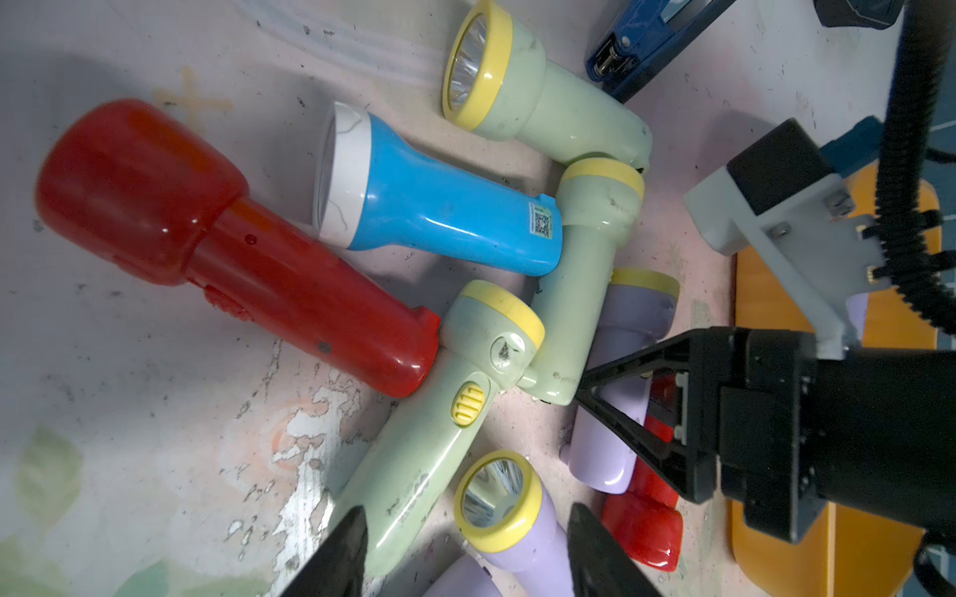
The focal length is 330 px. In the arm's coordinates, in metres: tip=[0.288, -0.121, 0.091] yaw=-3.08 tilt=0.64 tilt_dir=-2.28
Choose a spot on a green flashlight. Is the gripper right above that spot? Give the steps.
Green flashlight: pixel (434, 449)
Going straight down, the gripper lands at: (415, 450)
Gap right in the image ≈ 0.008 m
Gap up in the image ≈ 0.000 m
Image right, in the arm's axes = (cos(yaw), sin(yaw)) = (cos(-3.08), sin(-3.08)) = (-0.998, -0.062)
Image up, in the arm's axes = (-sin(yaw), cos(yaw)) = (0.062, -0.998)
Move = gap right × image right + gap up × image up = 0.008 × (-0.998, -0.062) + 0.000 × (0.062, -0.998) = (-0.008, 0.000) m
Target = tip + move = (0.288, -0.121) + (-0.008, 0.000) = (0.280, -0.121) m
Distance to move = √((-0.008)² + 0.000²) = 0.008 m
Lined up (within 0.02 m)? 0.008 < 0.02, so yes
